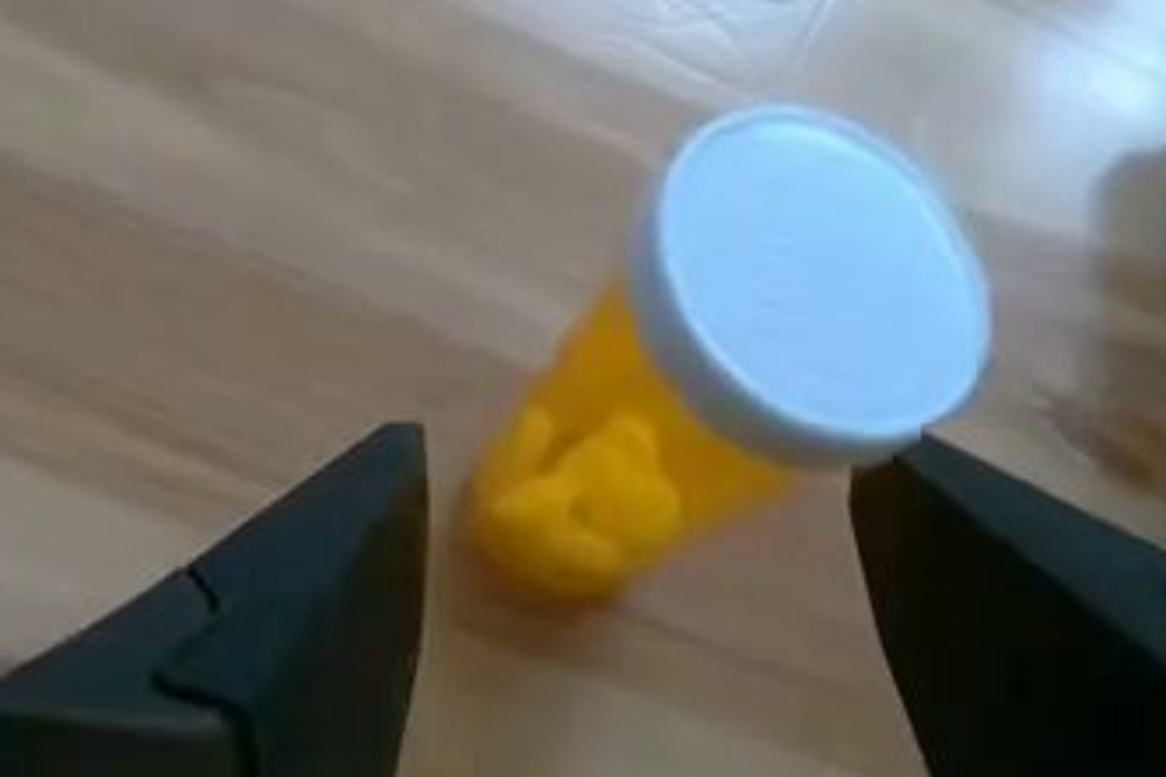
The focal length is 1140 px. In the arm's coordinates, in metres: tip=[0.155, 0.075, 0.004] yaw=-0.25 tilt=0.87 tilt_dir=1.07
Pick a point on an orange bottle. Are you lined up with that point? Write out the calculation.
Orange bottle: at (758, 372)
Going straight down, the gripper lands at: (659, 464)
Gap right in the picture ≈ -0.007 m, ignoring height (the point only appears right of the landing spot because of the viewpoint)
Gap up in the picture ≈ -0.005 m, ignoring height (the point only appears above the landing spot because of the viewpoint)
Picture right, in the arm's axes = (cos(yaw), sin(yaw)) = (cos(-0.25), sin(-0.25)) = (0.969, -0.247)
Picture up, in the arm's axes = (-sin(yaw), cos(yaw)) = (0.247, 0.969)
Move = gap right × picture right + gap up × picture up = -0.007 × (0.969, -0.247) + (-0.005) × (0.247, 0.969) = (-0.008, -0.003) m
New position = tip + move = (0.155, 0.075) + (-0.008, -0.003) = (0.147, 0.072) m
Distance to move = √((-0.008)² + (-0.003)²) = 0.009 m
Lined up (within 0.02 m)? 0.009 < 0.02, so yes
